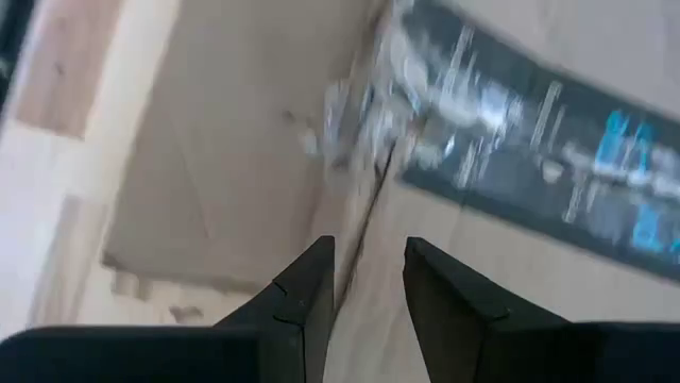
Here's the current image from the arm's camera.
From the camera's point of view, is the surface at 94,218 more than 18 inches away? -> No.
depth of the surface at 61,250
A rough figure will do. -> 9 inches.
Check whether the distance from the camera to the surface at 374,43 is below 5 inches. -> No.
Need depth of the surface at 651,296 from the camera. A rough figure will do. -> 10 inches.
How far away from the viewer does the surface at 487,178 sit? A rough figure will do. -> 10 inches.
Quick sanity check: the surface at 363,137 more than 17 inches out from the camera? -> No.
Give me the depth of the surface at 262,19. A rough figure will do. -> 9 inches.
